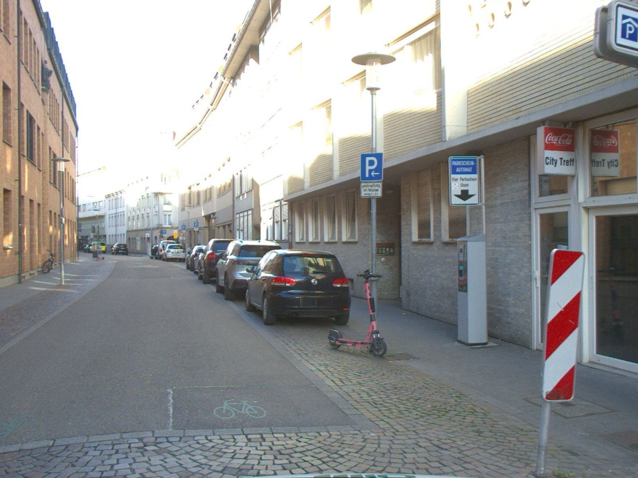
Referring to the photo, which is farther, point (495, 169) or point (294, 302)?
point (294, 302)

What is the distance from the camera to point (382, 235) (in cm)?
1782

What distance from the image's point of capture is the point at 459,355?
32.0ft

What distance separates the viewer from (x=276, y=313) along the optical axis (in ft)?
41.6

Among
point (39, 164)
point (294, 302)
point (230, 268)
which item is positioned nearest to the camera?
point (294, 302)

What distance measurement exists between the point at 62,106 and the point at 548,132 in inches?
1794

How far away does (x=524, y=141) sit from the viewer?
9715mm

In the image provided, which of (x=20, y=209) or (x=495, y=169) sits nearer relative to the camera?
(x=495, y=169)

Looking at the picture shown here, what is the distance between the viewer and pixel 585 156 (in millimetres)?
8497

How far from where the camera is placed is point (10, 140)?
82.5 ft

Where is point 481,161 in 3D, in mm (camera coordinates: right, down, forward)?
(2596, -1183, 10250)

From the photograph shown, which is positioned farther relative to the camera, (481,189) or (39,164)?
(39,164)

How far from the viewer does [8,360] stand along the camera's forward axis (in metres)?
9.19

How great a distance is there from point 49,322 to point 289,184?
12882mm

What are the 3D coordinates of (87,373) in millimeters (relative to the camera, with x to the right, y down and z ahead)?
(-2810, 1558, 7893)

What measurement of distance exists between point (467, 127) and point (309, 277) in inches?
160

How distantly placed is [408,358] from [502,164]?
3.45 meters

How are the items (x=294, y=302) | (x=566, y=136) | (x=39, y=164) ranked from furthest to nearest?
(x=39, y=164)
(x=294, y=302)
(x=566, y=136)

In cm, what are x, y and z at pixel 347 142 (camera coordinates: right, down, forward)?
(77, -254, 1768)

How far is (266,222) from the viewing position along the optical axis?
31511mm

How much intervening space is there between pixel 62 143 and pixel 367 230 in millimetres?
36178

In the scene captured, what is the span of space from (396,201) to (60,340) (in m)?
9.88

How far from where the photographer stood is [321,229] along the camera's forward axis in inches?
868
